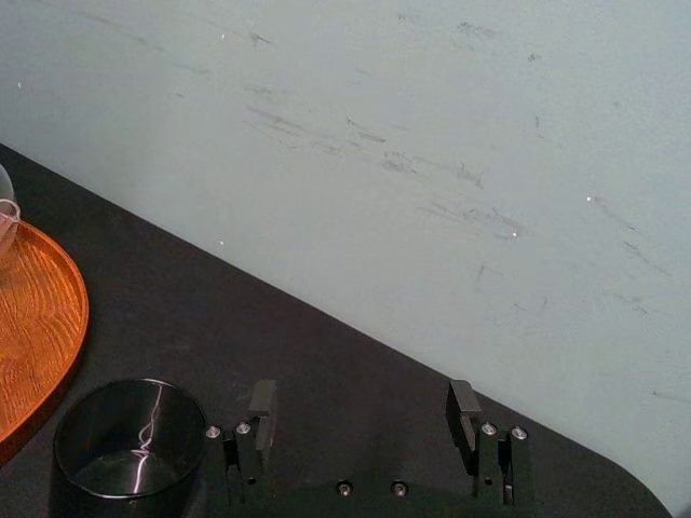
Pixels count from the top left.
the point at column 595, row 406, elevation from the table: 0.033 metres
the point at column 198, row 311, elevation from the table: 0.000 metres
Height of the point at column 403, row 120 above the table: 0.200 metres
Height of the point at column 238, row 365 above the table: 0.000 metres
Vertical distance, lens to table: 0.238 metres
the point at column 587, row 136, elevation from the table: 0.243 metres
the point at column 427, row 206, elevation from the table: 0.140 metres
